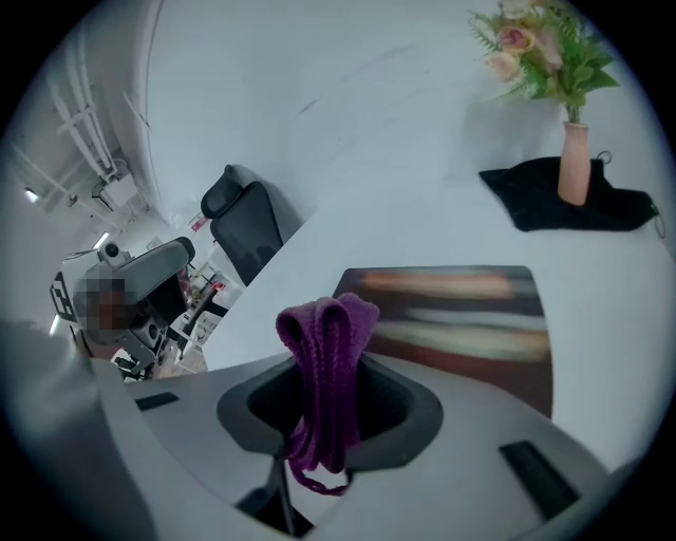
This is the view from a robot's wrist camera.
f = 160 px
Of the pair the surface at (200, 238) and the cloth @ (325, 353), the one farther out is the surface at (200, 238).
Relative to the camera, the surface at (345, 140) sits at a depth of 36.4 cm.
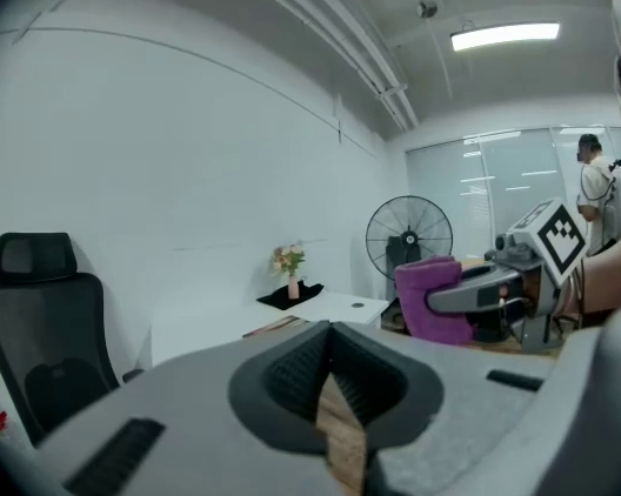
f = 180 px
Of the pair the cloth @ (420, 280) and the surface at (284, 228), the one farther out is the surface at (284, 228).
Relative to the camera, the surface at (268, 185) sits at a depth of 105.0 cm.
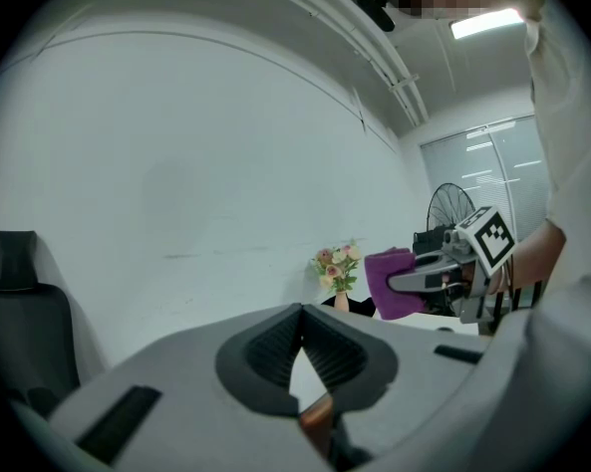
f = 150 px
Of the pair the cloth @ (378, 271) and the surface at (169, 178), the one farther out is the surface at (169, 178).
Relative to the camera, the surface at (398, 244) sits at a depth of 129.9 cm.
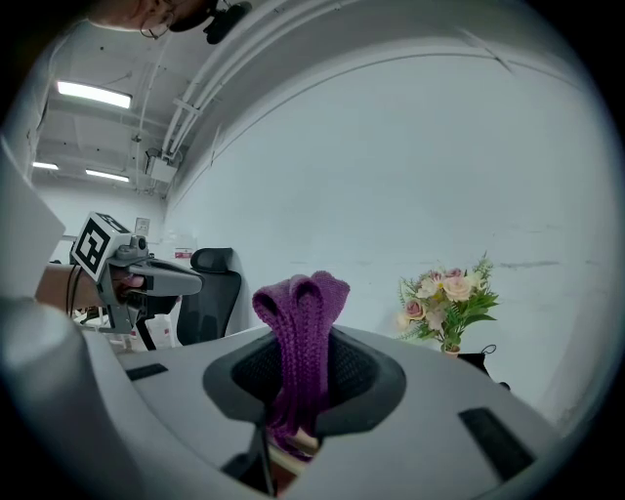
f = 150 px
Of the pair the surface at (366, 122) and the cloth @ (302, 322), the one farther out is the surface at (366, 122).
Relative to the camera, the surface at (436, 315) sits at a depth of 19.8 cm.
